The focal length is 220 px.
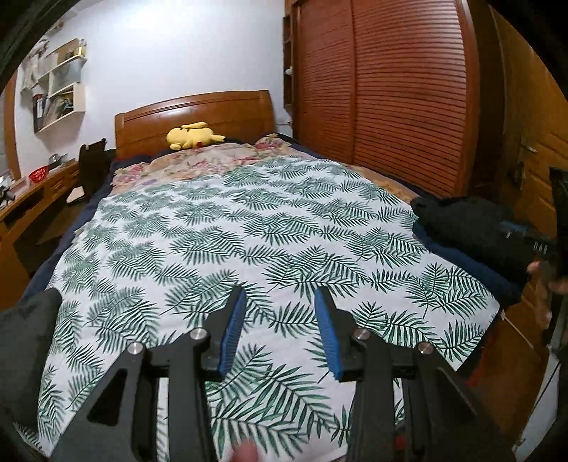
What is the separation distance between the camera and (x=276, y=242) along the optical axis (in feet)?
1.808

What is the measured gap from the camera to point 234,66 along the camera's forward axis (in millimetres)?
1580

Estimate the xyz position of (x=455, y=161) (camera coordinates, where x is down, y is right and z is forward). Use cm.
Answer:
(-28.7, 67.3, 60.9)

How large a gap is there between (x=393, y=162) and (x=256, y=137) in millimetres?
1354

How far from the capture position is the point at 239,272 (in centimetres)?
45.9

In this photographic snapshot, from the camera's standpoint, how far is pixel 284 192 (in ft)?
2.672

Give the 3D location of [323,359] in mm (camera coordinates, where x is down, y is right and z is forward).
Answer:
(177, 59, 274)

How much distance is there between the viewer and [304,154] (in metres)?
1.342

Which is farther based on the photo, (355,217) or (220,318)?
(355,217)

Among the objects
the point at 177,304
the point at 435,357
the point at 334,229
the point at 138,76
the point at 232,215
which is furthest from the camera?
the point at 138,76

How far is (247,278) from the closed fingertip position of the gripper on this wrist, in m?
0.324

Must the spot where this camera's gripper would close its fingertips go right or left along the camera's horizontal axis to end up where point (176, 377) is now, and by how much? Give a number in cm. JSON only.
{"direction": "left", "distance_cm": 3.6}

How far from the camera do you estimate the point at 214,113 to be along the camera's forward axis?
5.466 ft

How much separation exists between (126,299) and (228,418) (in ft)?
1.049

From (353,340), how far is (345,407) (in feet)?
0.717

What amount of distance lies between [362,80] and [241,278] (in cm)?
116.4

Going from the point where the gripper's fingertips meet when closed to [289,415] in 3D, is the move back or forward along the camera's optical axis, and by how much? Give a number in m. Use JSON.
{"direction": "forward", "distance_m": 0.068}

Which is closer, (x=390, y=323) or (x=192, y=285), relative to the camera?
(x=390, y=323)

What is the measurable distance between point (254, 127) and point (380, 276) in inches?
73.18

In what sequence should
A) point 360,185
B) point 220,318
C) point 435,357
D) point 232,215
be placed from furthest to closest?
point 360,185, point 232,215, point 220,318, point 435,357

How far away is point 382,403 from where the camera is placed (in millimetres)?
47

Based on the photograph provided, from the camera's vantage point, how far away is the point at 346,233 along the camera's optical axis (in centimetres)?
57.2

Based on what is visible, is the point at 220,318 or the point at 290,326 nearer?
the point at 220,318

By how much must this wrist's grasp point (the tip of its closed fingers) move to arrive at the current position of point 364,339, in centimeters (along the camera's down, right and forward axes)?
(0.7, 3.4, -5.3)

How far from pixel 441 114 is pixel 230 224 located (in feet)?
2.963

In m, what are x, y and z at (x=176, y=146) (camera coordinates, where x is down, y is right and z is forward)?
(-0.689, -0.818, 1.439)

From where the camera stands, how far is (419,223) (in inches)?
19.01
